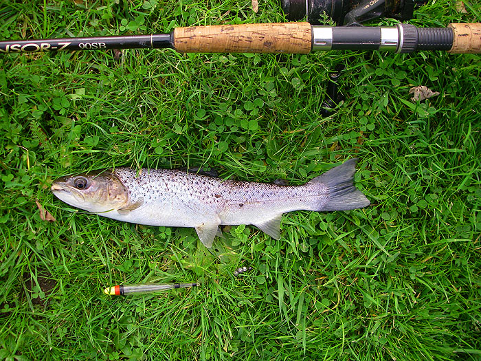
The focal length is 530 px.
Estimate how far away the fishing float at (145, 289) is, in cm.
54.1
